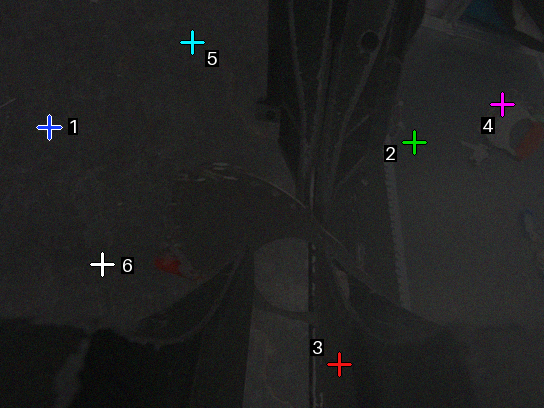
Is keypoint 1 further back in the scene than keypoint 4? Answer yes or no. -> no
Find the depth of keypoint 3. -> approximately 8.2 centimetres
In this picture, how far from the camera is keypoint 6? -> approximately 39.2 centimetres
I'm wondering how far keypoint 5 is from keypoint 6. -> approximately 35.2 centimetres
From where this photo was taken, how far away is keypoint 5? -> approximately 55.5 centimetres
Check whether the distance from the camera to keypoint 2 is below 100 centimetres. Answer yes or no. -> yes
